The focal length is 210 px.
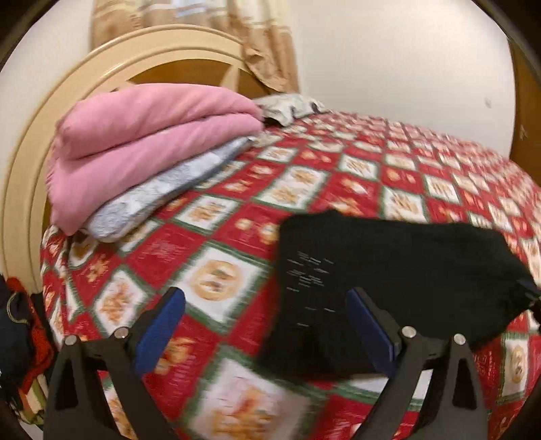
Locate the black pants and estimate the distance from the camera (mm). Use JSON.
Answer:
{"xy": [389, 271], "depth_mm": 160}

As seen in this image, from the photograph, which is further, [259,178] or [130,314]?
[259,178]

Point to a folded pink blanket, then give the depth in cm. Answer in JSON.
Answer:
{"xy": [152, 142], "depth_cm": 29.1}

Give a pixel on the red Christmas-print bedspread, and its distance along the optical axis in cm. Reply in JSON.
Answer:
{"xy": [304, 176], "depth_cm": 36.5}

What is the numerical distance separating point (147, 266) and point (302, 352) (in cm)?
19.9

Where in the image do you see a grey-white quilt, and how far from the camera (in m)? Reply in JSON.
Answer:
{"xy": [162, 190], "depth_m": 0.313}

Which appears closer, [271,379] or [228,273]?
[271,379]

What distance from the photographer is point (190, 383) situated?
12.2cm

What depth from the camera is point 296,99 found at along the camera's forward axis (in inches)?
33.44

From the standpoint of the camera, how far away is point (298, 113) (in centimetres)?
83.2

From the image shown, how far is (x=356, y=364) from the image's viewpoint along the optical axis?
0.111 meters

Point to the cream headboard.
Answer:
[101, 78]

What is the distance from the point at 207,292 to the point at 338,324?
0.123 metres

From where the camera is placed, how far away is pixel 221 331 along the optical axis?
0.514ft

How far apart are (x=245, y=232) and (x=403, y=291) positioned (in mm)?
187

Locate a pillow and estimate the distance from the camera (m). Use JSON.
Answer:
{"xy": [291, 105], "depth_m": 0.786}

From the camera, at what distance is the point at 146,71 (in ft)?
1.575

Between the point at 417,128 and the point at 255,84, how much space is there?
38.82 inches

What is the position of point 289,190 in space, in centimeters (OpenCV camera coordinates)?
(4.1, -6.5, 32.9)

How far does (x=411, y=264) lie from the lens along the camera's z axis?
16.0 cm

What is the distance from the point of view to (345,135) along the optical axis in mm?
591

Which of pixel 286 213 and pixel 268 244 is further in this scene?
pixel 286 213

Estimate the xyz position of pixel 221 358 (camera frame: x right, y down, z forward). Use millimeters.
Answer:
(-33, 101, 138)
